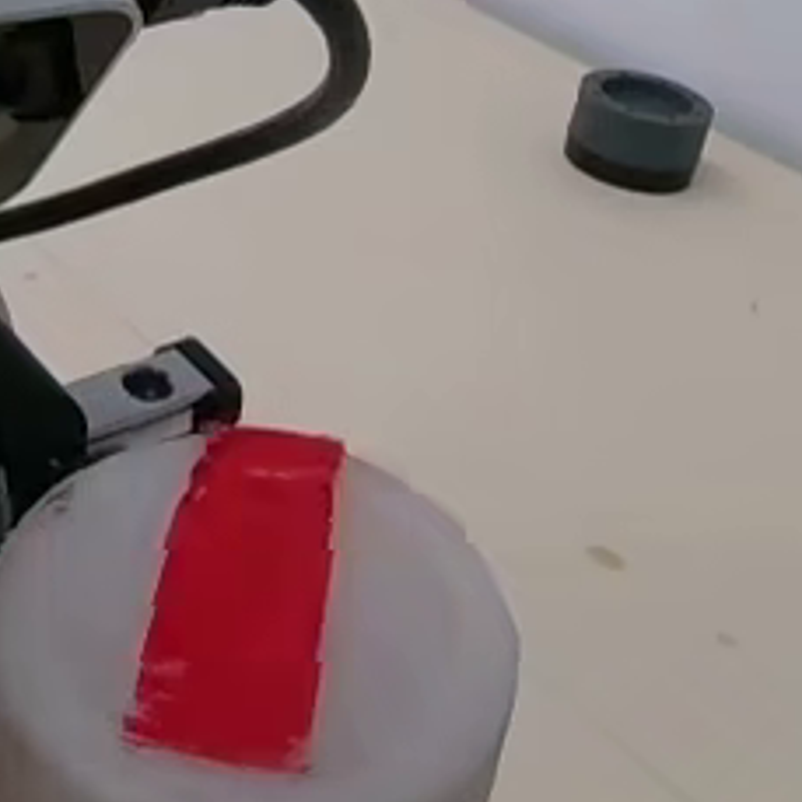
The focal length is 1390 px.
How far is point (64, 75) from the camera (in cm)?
13.0
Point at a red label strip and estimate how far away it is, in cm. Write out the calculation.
Pixel: (232, 646)
Edges: (157, 582), (323, 610)
Size in pixels = sqrt((323 - 157)^2 + (610 - 582)^2) = 168 px
True size ≈ 1.2 cm
Distance = focal length * true size / size in pixels = 1390 * 1.2 / 168 = 9.9 cm
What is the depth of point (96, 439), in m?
0.164
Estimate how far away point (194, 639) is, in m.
0.094
